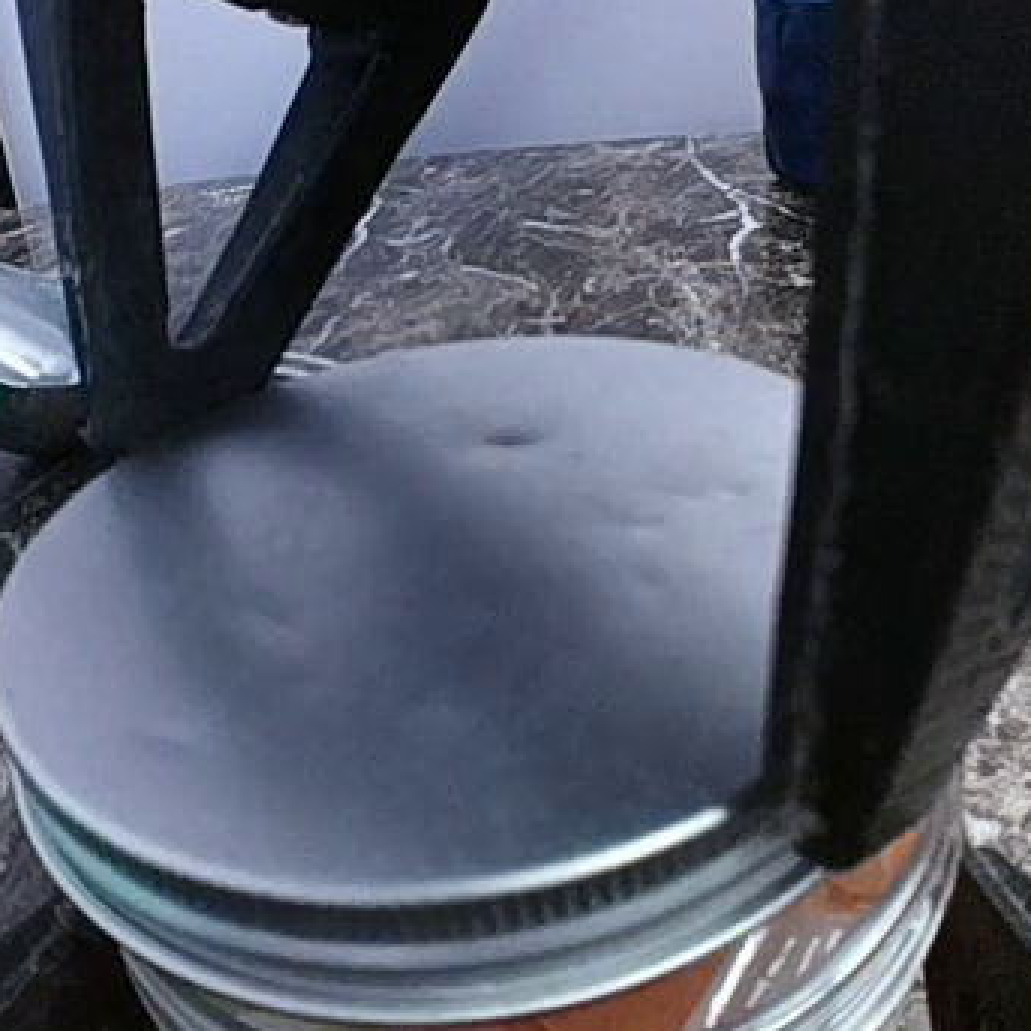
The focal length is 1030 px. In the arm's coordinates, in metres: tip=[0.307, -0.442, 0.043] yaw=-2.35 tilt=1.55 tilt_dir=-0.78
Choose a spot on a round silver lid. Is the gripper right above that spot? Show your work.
Round silver lid: pixel (395, 659)
Going straight down, the gripper lands at: (544, 927)
Gap right in the picture ≈ -0.006 m
Gap up in the picture ≈ -0.004 m
Picture right, in the arm's axes = (cos(yaw), sin(yaw)) = (cos(-2.35), sin(-2.35)) = (-0.703, -0.711)
Picture up, in the arm's axes = (-sin(yaw), cos(yaw)) = (0.711, -0.703)
Move = gap right × picture right + gap up × picture up = -0.006 × (-0.703, -0.711) + (-0.004) × (0.711, -0.703) = (0.001, 0.007) m
New position = tip + move = (0.307, -0.442) + (0.001, 0.007) = (0.308, -0.435) m
Distance to move = √(0.001² + 0.007²) = 0.007 m
Lined up (within 0.02 m)? 0.007 < 0.02, so yes
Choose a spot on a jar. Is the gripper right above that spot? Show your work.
Jar: pixel (789, 1008)
Going straight down, the gripper lands at: (544, 927)
Gap right in the picture ≈ 0.019 m
Gap up in the picture ≈ -0.026 m
Picture right, in the arm's axes = (cos(yaw), sin(yaw)) = (cos(-2.35), sin(-2.35)) = (-0.703, -0.711)
Picture up, in the arm's axes = (-sin(yaw), cos(yaw)) = (0.711, -0.703)
Move = gap right × picture right + gap up × picture up = 0.019 × (-0.703, -0.711) + (-0.026) × (0.711, -0.703) = (-0.032, 0.005) m
New position = tip + move = (0.307, -0.442) + (-0.032, 0.005) = (0.275, -0.437) m
Distance to move = √((-0.032)² + 0.005²) = 0.032 m
Lined up (within 0.02 m)? 0.032 ≥ 0.02, so no
